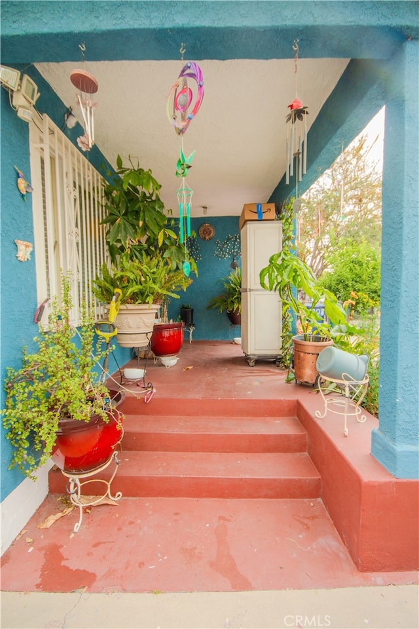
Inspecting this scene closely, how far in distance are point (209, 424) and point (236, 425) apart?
21 cm

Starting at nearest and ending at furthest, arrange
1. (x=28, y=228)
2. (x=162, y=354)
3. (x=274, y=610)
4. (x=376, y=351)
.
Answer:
(x=274, y=610) → (x=28, y=228) → (x=376, y=351) → (x=162, y=354)

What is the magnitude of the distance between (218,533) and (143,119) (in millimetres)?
3036

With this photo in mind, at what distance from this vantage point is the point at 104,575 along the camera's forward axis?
129cm

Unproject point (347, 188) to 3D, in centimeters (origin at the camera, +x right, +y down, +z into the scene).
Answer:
(326, -298, 650)

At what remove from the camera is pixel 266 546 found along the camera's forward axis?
1.42 metres

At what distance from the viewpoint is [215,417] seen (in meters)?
2.27

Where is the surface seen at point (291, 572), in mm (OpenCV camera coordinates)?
(387, 1213, 1293)

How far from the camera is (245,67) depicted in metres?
1.80

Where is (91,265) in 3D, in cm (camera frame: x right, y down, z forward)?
(-118, -49, 273)

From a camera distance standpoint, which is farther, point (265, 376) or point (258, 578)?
point (265, 376)

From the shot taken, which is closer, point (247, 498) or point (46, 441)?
point (46, 441)

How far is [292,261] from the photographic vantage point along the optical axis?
2621mm

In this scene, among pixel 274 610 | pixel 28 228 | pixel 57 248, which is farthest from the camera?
pixel 57 248

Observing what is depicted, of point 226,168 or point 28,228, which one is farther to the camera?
point 226,168

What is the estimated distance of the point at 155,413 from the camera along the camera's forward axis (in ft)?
7.56

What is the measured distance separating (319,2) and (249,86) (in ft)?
2.85

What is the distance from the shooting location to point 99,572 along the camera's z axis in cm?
130

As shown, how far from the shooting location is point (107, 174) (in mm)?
2707

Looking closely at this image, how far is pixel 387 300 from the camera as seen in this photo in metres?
1.39

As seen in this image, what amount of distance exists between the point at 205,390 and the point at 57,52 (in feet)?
7.86

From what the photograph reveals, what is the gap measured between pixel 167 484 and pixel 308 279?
204cm

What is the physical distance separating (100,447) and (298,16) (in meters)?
2.32
